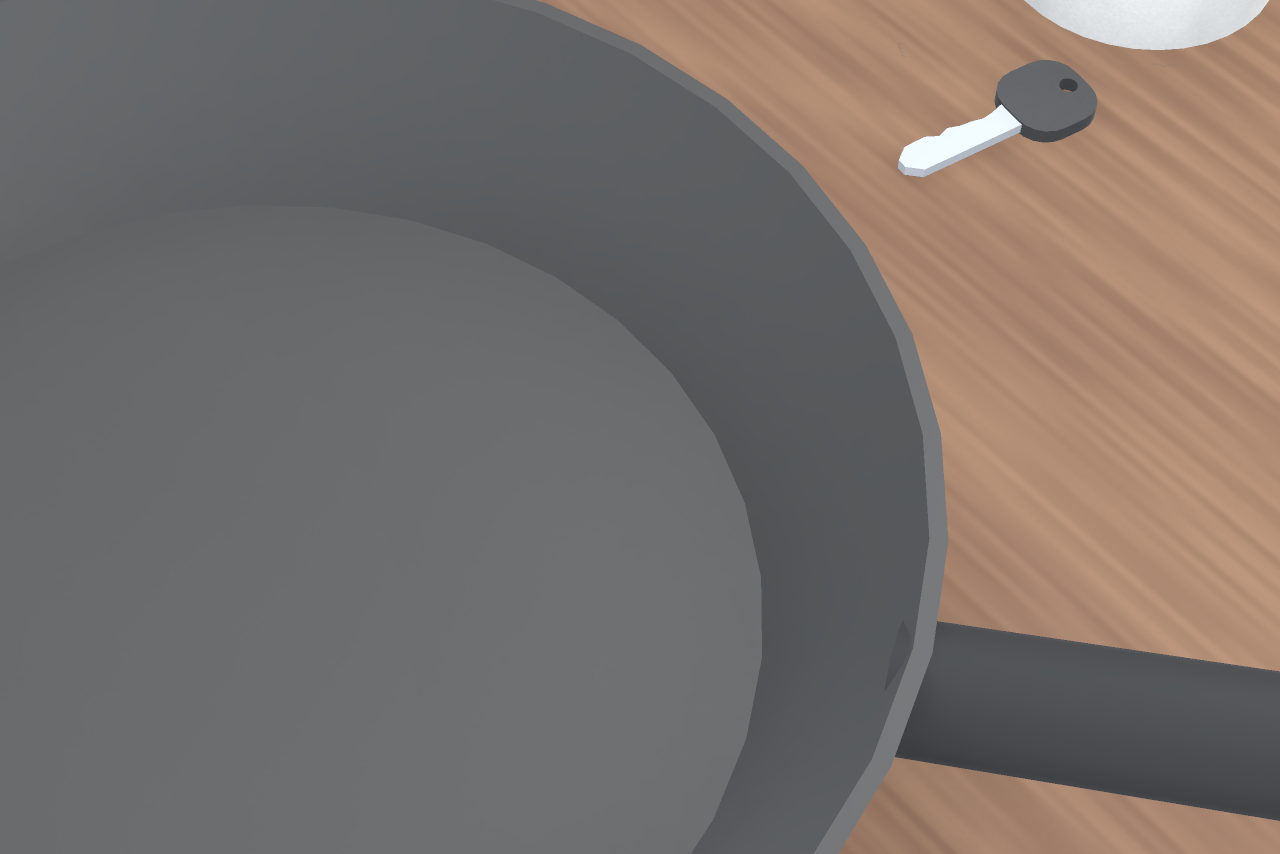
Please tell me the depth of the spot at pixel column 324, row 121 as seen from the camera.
approximately 44.7 centimetres

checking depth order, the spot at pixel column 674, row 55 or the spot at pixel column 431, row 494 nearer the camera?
the spot at pixel column 431, row 494

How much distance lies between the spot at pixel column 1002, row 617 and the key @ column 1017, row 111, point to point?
approximately 12.2 centimetres

